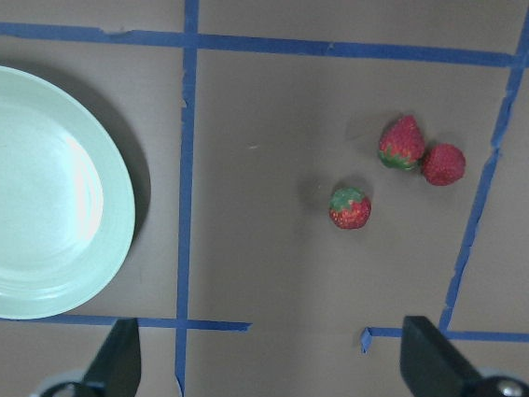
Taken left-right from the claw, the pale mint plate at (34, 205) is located 175 mm left.
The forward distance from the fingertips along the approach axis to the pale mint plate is 187 mm.
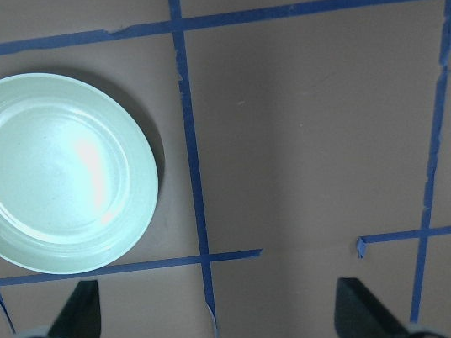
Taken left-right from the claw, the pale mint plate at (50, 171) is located 151 mm left.
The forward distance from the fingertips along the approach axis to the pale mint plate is 227 mm.
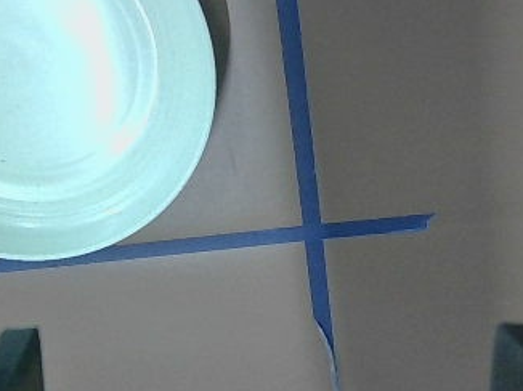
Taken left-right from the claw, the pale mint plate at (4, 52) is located 116 mm left.
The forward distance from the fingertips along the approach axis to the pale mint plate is 213 mm.
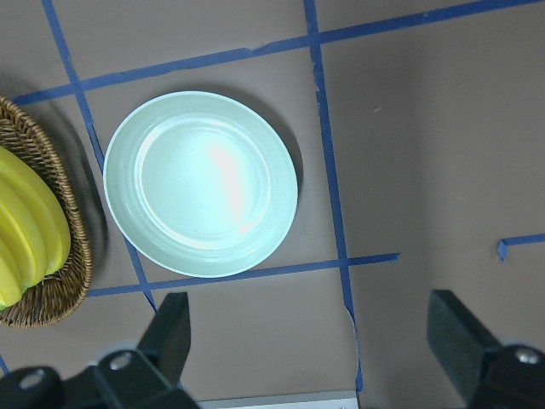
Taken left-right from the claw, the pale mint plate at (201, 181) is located 98 mm left.
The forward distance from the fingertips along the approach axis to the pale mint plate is 261 mm.
